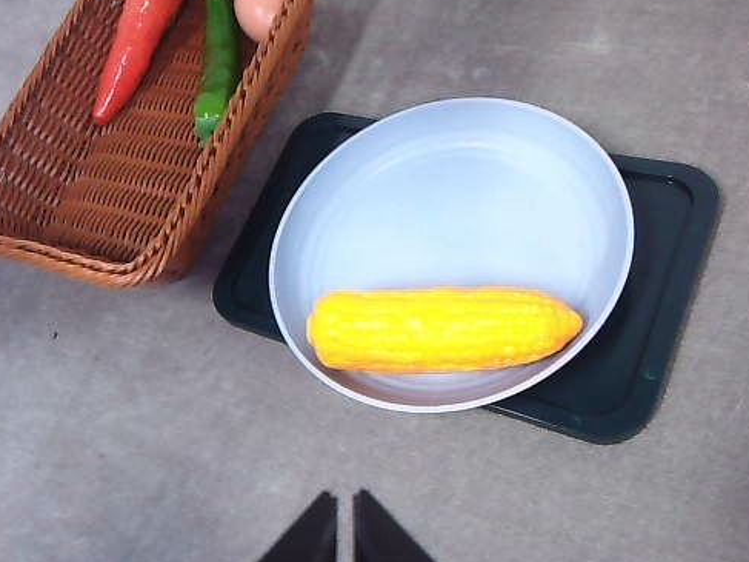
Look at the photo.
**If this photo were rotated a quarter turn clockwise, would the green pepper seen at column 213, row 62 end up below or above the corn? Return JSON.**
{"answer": "above"}

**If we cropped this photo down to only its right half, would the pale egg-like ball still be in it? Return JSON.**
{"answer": "no"}

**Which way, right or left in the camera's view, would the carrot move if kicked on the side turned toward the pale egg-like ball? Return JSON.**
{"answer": "left"}

